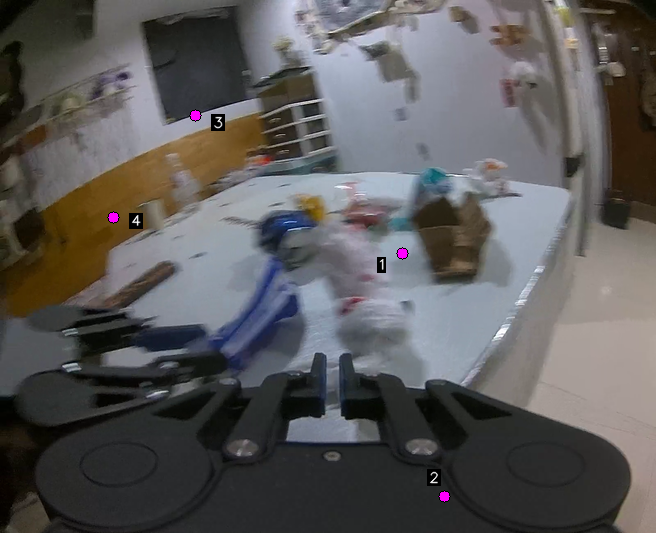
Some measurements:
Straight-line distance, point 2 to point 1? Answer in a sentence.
I get 1.1 feet.

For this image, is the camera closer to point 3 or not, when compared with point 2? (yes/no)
No

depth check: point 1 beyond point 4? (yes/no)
No

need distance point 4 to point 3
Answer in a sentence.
It comes to 2.6 feet.

